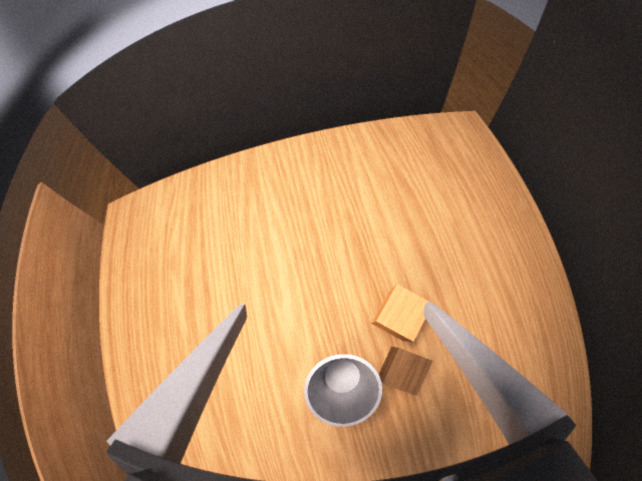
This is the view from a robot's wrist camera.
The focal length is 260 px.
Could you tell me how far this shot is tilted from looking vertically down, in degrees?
22°
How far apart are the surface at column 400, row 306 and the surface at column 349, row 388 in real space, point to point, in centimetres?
12 centimetres
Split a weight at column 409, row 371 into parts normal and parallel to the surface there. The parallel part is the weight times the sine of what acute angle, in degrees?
0°
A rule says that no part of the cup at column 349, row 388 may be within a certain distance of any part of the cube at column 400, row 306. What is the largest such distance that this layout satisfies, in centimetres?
5 centimetres
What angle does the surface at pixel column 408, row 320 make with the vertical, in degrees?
90°
